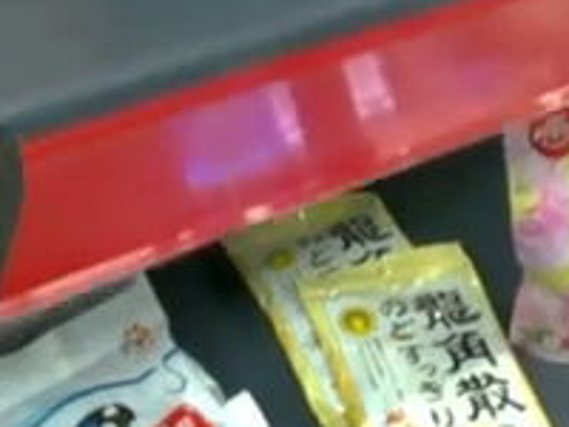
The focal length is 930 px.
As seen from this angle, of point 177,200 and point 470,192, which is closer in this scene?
point 177,200

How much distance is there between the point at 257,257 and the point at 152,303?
105mm

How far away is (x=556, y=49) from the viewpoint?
0.274 metres

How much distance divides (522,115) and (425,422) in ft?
1.216

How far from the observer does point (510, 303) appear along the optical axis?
0.690 m

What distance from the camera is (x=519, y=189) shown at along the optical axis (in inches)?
22.59

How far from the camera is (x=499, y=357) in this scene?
646mm

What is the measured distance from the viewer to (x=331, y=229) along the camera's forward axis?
0.733m

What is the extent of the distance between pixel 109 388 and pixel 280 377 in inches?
4.90

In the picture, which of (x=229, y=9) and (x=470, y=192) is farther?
(x=470, y=192)

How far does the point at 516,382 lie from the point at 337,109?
1.426 feet

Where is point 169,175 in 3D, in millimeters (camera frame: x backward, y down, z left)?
(-238, -10, 29)

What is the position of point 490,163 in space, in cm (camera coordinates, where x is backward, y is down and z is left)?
(-79.5, -4.2, -17.9)

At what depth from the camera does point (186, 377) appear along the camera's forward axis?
609 mm

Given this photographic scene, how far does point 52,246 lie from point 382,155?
0.306 feet

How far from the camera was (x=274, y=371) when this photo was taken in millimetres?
663

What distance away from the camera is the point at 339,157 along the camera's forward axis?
25.7 centimetres

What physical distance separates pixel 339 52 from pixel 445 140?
4.5cm

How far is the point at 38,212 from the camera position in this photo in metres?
0.228

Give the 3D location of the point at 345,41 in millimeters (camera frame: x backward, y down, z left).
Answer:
(-248, -46, -17)
